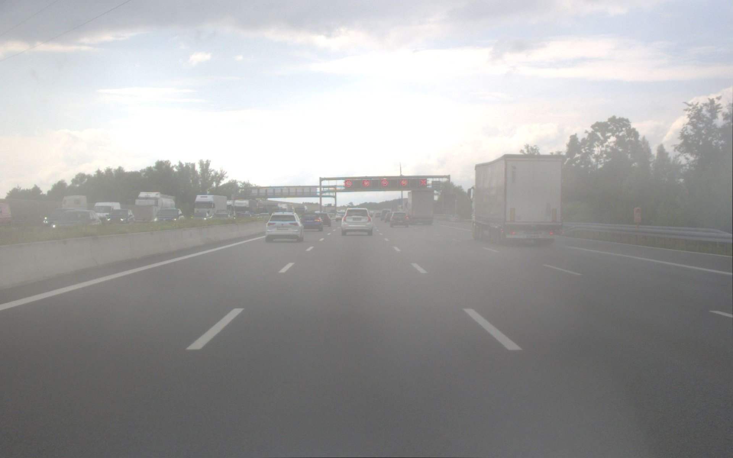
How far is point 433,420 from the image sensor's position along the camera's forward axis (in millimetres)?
9680

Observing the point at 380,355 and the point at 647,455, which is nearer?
the point at 647,455

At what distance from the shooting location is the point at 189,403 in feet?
33.5

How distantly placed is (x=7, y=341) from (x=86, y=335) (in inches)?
37.5

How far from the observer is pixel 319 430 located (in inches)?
356

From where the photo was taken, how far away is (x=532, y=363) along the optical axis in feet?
43.2

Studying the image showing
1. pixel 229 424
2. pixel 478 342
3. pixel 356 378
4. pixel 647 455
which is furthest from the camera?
pixel 478 342

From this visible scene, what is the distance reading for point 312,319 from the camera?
17945 millimetres

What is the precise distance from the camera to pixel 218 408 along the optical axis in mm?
9913

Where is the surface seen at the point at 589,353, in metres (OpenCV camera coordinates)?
(2.39, 1.36, 13.86)

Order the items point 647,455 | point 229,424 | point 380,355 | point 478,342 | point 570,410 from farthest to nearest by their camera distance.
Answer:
point 478,342, point 380,355, point 570,410, point 229,424, point 647,455

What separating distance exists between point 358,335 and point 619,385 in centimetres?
488

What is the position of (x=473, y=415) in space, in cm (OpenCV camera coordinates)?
(82, 142, 983)

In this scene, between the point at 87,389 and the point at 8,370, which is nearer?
the point at 87,389

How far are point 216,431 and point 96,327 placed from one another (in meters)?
8.11

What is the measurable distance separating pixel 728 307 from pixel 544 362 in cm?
862

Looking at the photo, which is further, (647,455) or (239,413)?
(239,413)

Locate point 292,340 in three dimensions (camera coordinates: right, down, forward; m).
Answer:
(-0.83, 1.33, 15.12)

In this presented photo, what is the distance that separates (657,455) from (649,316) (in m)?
11.0

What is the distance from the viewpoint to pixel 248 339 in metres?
15.2

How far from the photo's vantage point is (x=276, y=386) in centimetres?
1138

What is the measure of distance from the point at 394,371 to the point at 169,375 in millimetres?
2081

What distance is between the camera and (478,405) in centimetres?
1017
